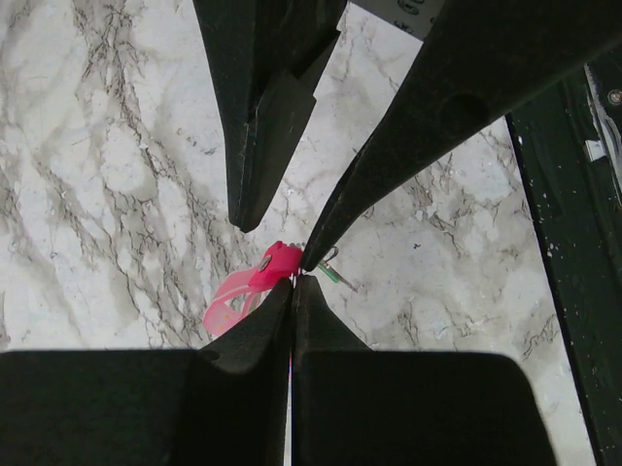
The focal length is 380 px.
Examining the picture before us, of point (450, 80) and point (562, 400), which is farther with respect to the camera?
point (562, 400)

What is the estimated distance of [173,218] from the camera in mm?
338

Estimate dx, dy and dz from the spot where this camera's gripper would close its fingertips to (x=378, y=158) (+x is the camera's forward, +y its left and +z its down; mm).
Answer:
(-68, -21, -35)

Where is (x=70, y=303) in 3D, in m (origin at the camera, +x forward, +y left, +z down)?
(0.346, 0.224, 0.060)

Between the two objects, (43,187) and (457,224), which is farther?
(43,187)

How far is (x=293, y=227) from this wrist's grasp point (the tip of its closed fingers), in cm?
17.5

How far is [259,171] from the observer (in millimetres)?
110

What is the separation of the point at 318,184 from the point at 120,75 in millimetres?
220

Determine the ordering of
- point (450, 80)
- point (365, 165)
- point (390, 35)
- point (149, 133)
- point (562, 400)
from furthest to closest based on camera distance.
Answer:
point (149, 133) → point (390, 35) → point (562, 400) → point (365, 165) → point (450, 80)

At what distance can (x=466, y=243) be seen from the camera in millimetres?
301

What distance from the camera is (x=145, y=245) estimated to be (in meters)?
0.34

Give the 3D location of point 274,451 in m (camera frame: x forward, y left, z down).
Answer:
(0.074, 0.008, 0.042)

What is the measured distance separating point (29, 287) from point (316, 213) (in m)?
0.28

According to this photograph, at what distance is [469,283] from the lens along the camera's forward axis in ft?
0.98

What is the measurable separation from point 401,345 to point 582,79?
253mm

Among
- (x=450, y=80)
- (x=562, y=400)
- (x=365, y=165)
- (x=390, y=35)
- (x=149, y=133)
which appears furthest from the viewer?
(x=149, y=133)

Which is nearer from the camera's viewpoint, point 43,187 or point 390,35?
point 390,35

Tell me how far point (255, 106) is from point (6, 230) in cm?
39.2

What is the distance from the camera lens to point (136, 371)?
0.106ft

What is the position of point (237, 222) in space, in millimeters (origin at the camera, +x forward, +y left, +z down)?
(125, 25, -5)

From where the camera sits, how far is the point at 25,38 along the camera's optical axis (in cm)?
37.5

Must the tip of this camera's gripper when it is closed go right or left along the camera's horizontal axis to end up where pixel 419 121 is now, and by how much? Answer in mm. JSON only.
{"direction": "right", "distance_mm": 26}

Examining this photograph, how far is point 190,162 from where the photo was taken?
0.34 meters

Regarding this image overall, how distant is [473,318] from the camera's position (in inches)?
11.64

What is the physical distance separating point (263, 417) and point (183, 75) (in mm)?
359

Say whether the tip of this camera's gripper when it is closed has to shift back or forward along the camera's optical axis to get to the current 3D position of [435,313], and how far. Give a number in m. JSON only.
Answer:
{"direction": "forward", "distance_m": 0.151}

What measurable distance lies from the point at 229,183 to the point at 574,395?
1.008 feet
